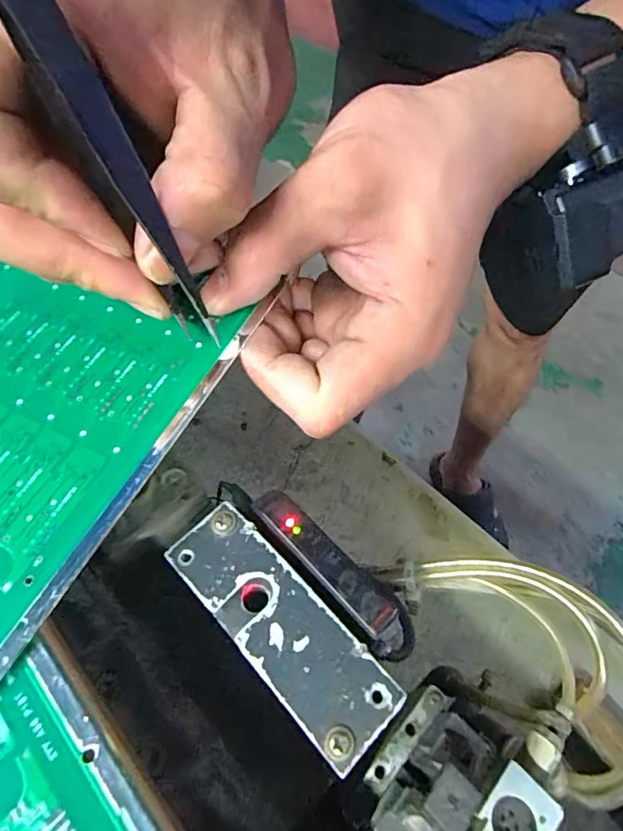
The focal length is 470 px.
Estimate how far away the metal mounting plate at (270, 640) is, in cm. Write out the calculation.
Opposite edges: (191, 528), (376, 738)
Real size ≈ 8.3 cm
Size in the image = √((376 − 191)² + (738 − 528)²) = 280 px
Distance from the camera = focal length × real size / size in the image = 470 × 8.3 / 280 = 13.9 cm
